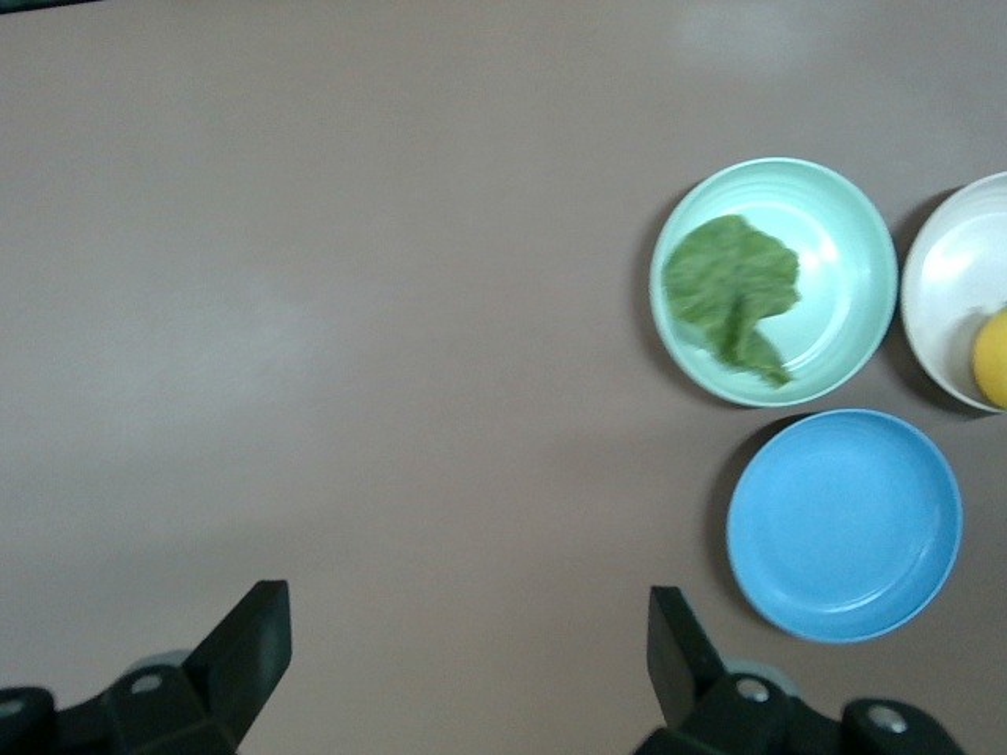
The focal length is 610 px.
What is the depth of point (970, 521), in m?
0.534
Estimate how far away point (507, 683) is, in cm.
52.7
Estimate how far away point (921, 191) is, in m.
0.514
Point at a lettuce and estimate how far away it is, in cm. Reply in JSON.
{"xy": [727, 282], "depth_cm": 49.7}
